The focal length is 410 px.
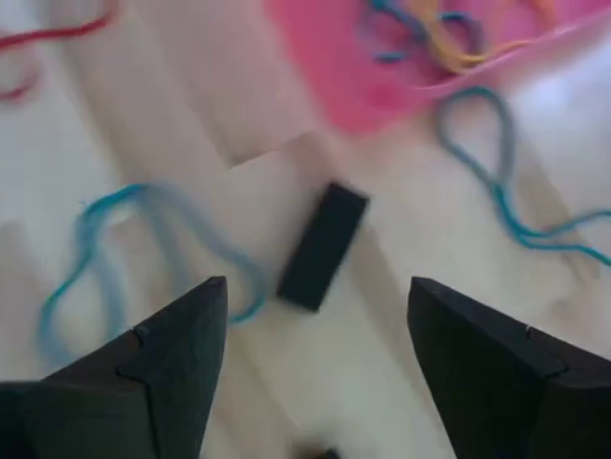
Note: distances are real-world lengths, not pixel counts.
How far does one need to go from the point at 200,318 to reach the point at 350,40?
171mm

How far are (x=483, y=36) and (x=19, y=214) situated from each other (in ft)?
0.78

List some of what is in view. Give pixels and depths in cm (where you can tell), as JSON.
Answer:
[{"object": "small black block", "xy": [321, 245], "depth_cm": 17.1}, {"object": "blue-green band", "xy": [88, 232]}]

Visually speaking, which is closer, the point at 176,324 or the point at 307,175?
the point at 176,324

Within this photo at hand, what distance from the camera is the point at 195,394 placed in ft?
0.26

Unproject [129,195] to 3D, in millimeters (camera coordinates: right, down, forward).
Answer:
(-76, -14, 174)

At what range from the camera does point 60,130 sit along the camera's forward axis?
17.1 centimetres

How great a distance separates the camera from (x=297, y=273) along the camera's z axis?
6.63 inches

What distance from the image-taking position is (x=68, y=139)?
0.560ft

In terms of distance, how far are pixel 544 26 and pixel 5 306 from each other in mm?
295

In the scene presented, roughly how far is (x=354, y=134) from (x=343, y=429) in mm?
134

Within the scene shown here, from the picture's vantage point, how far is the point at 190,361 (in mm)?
75

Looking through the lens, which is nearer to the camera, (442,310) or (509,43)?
(442,310)

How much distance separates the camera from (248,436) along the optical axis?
6.79 inches

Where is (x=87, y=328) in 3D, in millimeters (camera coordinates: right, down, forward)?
(-89, 40, 164)

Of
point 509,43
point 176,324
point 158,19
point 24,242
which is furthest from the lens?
point 509,43

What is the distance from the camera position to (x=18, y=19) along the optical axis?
0.565ft

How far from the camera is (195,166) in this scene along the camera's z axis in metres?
0.18
